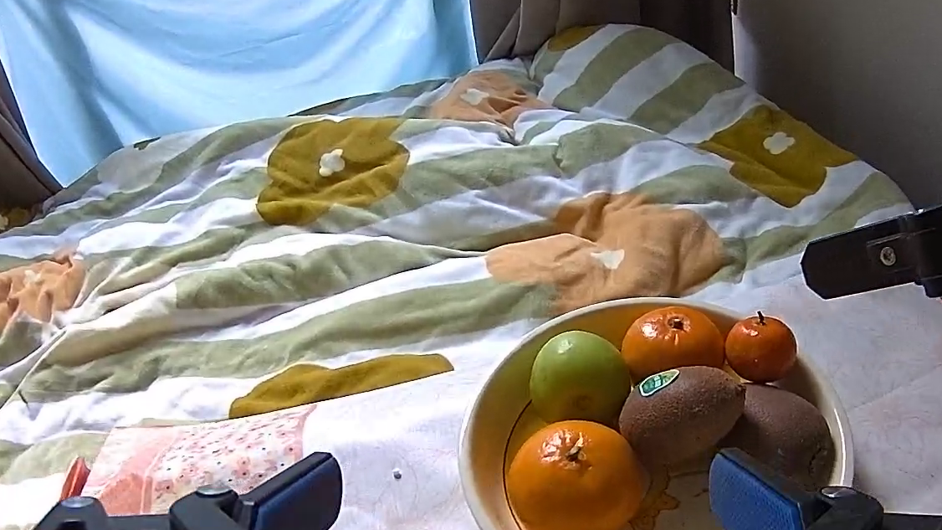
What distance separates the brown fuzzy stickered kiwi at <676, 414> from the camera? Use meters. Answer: About 0.280 m.
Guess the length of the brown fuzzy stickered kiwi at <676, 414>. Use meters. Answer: About 0.062 m.
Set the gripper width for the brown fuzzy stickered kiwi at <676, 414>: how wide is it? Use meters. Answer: About 0.043 m.
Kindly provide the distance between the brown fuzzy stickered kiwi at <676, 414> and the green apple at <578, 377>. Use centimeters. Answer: About 5.7 cm.
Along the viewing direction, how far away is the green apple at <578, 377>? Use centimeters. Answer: About 31.6 cm.
